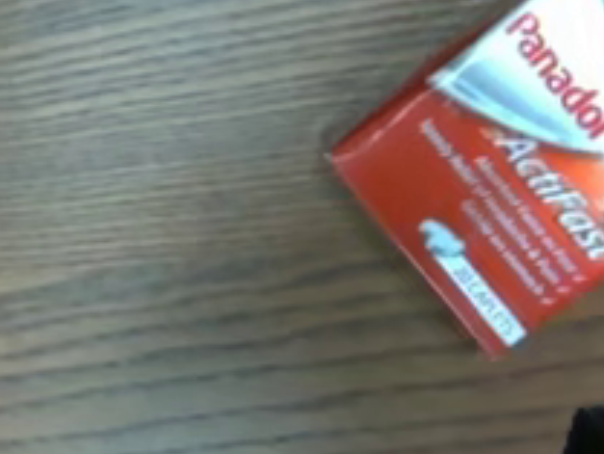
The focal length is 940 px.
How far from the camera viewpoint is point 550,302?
26.4cm

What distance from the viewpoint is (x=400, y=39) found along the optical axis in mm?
281

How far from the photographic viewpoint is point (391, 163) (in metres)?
0.26

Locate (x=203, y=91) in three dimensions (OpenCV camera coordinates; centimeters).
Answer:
(-3.0, -4.1, 28.0)

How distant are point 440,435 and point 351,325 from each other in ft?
0.14

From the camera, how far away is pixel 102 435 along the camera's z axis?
0.29 meters

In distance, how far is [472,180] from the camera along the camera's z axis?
0.26 meters

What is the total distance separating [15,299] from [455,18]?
6.16 inches

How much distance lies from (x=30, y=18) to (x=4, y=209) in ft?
0.20

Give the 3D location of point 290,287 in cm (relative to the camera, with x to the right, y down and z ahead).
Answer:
(-0.5, 1.8, 29.1)

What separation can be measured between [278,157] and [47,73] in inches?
2.93

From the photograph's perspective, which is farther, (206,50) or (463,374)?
(463,374)

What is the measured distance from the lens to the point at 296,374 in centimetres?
29.6

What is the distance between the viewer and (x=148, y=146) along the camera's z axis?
282 mm

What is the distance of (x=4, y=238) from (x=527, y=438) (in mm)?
166

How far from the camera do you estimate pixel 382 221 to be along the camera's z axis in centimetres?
25.9

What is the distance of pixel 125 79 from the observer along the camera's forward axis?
0.912 ft

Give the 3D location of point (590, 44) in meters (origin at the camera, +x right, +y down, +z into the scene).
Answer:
(0.072, -0.047, 0.255)

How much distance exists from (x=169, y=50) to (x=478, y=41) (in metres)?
0.09
